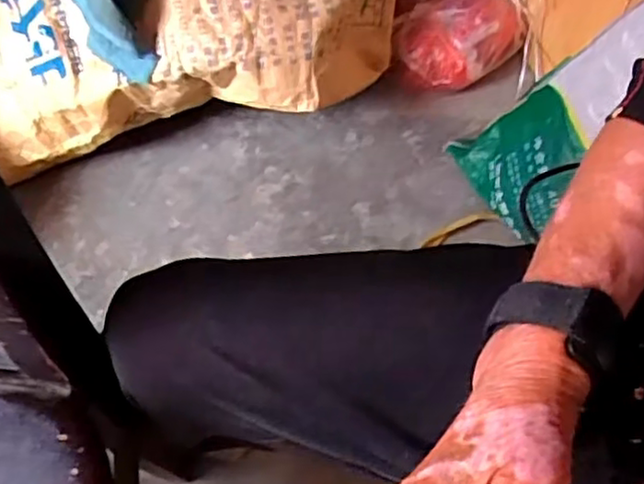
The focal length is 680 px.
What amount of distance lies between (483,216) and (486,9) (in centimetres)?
37.8

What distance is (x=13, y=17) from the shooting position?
0.909m

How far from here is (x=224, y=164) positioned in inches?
41.70

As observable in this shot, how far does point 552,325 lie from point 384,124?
83.8cm

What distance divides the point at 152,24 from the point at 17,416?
593 mm

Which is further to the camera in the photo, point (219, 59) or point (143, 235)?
point (143, 235)

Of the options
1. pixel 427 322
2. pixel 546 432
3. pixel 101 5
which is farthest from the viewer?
pixel 101 5

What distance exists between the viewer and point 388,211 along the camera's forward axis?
1018mm

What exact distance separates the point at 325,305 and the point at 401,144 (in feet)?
2.339

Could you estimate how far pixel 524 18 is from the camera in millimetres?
1116

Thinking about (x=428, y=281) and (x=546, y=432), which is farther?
(x=428, y=281)

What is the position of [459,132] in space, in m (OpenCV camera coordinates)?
(0.223, -0.176, 1.081)

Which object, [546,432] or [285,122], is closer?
[546,432]

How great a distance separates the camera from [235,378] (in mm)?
403

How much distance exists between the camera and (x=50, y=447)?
0.432 meters

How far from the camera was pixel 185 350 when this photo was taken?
1.366 feet

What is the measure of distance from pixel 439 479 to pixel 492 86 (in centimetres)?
97.6

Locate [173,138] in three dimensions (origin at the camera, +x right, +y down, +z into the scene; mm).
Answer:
(-237, -166, 1093)

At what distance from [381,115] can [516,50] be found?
10.12 inches

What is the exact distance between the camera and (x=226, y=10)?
87.5cm

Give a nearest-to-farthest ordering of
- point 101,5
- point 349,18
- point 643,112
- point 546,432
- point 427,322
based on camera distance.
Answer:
point 546,432 < point 643,112 < point 427,322 < point 101,5 < point 349,18

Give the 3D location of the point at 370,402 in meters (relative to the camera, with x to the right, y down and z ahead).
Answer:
(0.029, 0.094, 0.402)

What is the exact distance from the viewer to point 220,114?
110.2 centimetres
